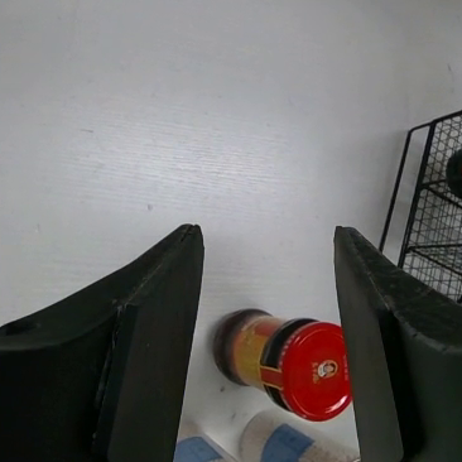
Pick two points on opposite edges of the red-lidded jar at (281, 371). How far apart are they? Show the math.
Actual size: about 5.5 cm
Edges: (276, 402), (291, 320)
Apparent size = sqrt((291 - 276)^2 + (402 - 320)^2) = 83 px
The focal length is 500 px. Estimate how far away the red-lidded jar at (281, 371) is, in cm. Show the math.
Depth = focal length * actual size / apparent size = 500 * 5.5 / 83 = 33.1 cm
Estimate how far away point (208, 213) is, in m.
0.452
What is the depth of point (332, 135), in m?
0.535
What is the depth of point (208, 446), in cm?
36.2
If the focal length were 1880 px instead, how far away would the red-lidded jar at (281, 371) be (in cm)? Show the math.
Depth = focal length * actual size / apparent size = 1880 * 5.5 / 83 = 124.6 cm
